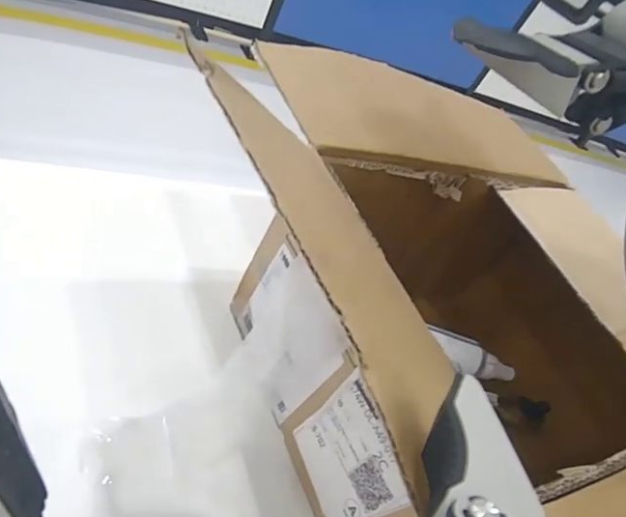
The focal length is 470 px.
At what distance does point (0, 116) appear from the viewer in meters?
1.427

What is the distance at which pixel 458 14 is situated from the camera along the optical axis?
9.770ft

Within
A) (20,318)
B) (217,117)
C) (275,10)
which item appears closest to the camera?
(20,318)

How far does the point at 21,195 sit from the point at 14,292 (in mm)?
112

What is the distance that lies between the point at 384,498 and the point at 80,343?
0.763 ft

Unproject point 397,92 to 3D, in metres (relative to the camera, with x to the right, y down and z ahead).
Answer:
(0.067, -0.136, 0.440)

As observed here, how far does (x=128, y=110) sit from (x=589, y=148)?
12.659ft

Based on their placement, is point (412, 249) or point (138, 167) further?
point (138, 167)

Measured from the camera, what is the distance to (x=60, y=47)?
6.173ft

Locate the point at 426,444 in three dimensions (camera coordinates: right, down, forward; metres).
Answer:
(0.029, 0.046, 0.116)

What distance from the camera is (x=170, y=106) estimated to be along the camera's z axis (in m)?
1.933

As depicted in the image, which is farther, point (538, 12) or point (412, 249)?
point (538, 12)

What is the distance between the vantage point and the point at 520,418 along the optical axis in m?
0.458

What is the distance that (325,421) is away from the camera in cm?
29.9

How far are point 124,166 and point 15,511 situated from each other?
1610mm

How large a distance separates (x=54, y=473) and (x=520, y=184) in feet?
1.434

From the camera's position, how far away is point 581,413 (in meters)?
0.436

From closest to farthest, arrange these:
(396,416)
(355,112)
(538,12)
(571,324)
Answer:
1. (396,416)
2. (355,112)
3. (571,324)
4. (538,12)

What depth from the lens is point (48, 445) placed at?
0.822 feet

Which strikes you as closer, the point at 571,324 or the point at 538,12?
the point at 571,324

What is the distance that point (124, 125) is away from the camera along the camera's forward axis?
1.705 metres

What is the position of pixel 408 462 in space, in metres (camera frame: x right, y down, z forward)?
(0.025, 0.052, 0.118)

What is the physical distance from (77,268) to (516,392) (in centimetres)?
42.4
